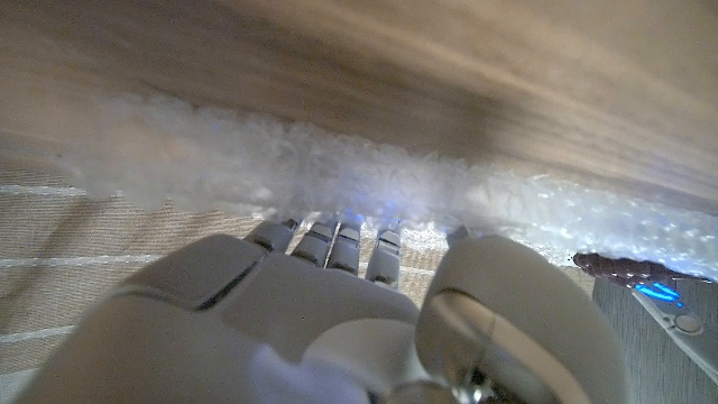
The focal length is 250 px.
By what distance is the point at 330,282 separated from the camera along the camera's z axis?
68 mm

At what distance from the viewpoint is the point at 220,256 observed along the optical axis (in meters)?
0.07

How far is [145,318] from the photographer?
0.05m

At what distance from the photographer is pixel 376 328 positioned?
0.06 meters

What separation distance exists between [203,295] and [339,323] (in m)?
0.03

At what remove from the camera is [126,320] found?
0.163 feet

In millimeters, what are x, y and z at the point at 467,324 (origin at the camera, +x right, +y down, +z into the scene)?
(20, 20, 47)

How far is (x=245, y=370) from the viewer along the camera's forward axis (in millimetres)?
50

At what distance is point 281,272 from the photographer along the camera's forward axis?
6.8 cm

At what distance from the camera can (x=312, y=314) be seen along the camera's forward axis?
0.198ft

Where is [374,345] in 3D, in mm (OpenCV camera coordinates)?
(2, 28, 56)

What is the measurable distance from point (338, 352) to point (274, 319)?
0.02m

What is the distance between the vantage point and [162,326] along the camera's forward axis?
50 mm

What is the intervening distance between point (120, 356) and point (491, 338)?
0.224 ft

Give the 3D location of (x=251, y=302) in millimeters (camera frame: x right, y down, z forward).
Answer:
(-27, 20, 60)

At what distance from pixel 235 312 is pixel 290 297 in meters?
0.01

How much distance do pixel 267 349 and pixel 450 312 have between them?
0.04 metres
